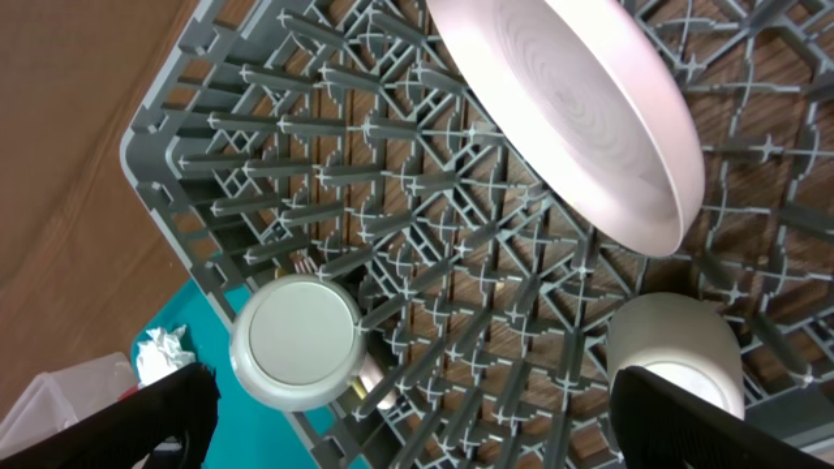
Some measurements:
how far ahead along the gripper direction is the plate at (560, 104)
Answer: Something like 225 mm.
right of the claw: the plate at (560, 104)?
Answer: Yes
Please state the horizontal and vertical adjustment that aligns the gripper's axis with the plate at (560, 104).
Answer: Shift 98 mm right and 31 mm up.
